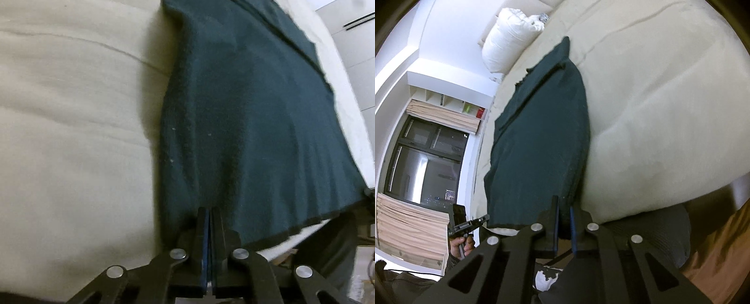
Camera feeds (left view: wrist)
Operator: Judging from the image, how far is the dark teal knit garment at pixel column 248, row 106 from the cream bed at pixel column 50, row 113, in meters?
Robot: 0.159
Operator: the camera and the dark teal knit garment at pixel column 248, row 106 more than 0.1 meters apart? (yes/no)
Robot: yes
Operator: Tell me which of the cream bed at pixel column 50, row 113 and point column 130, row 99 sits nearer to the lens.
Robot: cream bed at pixel column 50, row 113
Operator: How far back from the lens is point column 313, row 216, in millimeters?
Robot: 212
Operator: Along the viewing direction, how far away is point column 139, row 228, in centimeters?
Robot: 10.7
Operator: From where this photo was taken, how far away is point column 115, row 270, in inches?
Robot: 2.5
